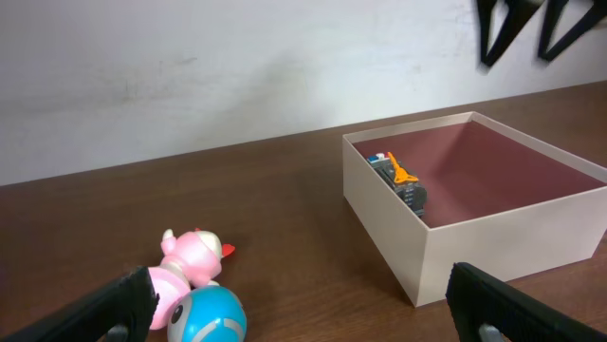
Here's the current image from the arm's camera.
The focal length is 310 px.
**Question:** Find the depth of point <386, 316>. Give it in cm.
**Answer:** 27.0 centimetres

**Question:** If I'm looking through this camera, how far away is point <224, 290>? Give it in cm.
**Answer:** 24.9 centimetres

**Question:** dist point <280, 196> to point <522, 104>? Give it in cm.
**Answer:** 60.2 centimetres

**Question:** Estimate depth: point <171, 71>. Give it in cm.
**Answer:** 53.9 centimetres

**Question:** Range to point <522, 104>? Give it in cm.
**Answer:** 68.2 centimetres

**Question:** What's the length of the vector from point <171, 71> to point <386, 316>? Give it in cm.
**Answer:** 50.8 centimetres

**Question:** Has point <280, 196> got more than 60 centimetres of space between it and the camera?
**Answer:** no

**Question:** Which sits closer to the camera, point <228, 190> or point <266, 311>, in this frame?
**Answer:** point <266, 311>

